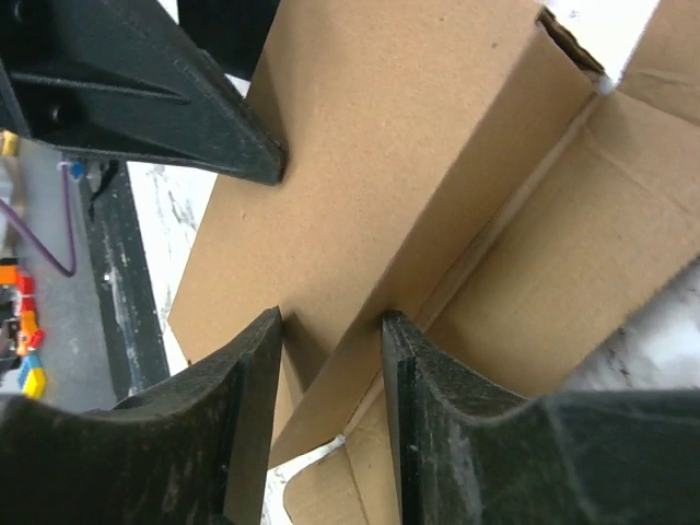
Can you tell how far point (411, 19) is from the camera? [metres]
0.109 m

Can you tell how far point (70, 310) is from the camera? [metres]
0.526 m

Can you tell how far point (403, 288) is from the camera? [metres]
0.132 m

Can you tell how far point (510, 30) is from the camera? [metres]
0.092 m

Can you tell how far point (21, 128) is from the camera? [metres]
0.134 m

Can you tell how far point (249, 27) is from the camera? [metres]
0.174 m

